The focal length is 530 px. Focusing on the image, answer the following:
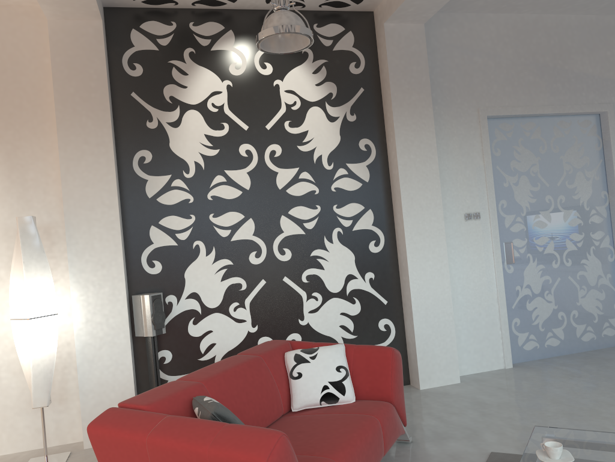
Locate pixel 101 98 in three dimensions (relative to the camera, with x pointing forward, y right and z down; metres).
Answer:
(4.19, -1.62, -1.04)

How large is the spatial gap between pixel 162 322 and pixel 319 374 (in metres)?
1.52

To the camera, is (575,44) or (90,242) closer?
(90,242)

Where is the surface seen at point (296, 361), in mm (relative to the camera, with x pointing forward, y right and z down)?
(3390, -67, 828)

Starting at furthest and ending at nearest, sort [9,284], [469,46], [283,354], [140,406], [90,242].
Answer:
1. [469,46]
2. [90,242]
3. [9,284]
4. [283,354]
5. [140,406]

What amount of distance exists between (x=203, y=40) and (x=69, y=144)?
1.45 meters

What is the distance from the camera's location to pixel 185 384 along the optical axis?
275 cm

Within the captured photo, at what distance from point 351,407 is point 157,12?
355 cm

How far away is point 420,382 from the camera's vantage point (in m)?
4.74

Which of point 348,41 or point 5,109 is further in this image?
point 348,41

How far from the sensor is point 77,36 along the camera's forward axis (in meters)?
4.16

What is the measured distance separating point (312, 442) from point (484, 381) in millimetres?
2657

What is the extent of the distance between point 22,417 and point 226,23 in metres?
3.63

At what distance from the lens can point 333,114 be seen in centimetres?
487

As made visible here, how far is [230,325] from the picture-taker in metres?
4.56

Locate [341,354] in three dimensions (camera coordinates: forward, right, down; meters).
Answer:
(3.43, 0.22, 0.79)

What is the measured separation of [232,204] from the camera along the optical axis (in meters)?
4.60

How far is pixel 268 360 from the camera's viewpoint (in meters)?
3.34

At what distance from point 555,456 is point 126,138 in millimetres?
3752

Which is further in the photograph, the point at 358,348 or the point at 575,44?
the point at 575,44

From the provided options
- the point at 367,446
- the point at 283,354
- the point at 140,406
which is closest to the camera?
the point at 140,406

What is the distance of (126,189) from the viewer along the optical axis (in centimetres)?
440

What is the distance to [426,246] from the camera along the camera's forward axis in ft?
15.8
